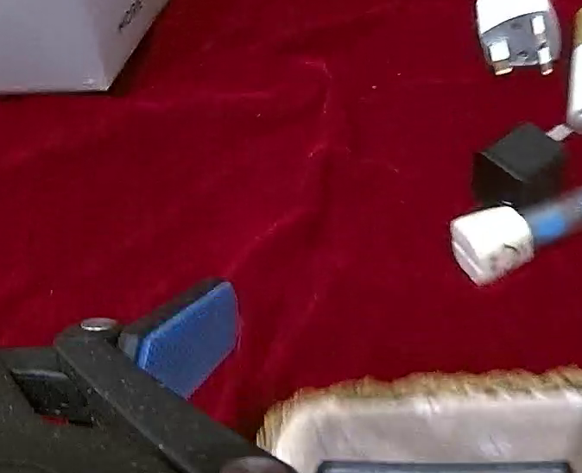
What's the depth of the surface at (546,320) in this frame in inches?
about 8.1 in
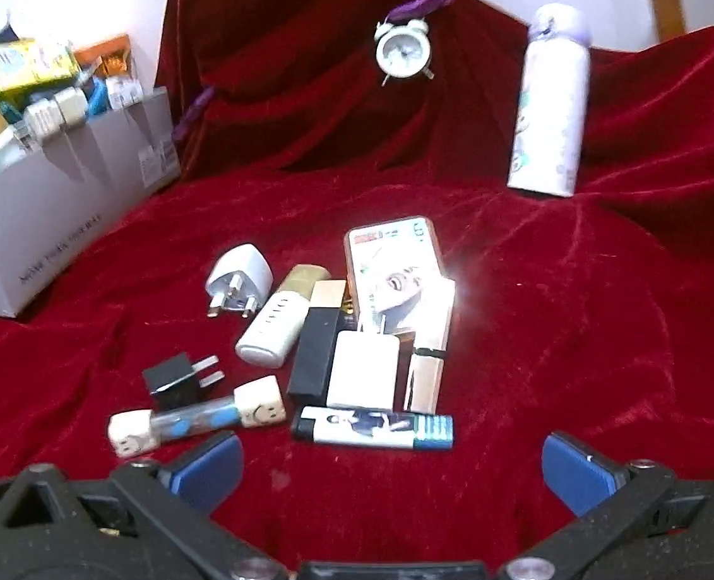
What's the depth of the surface at (382,43) in this frame in inches?
about 16.0 in
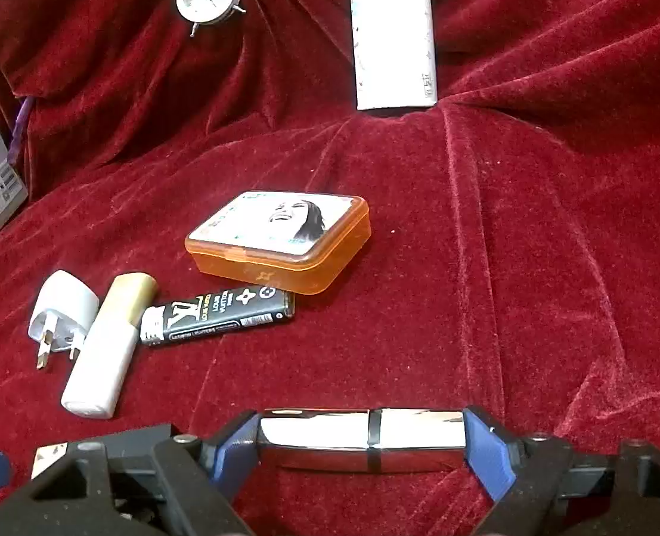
What's the depth of the surface at (582,359) in this frame in inches?
about 5.5 in
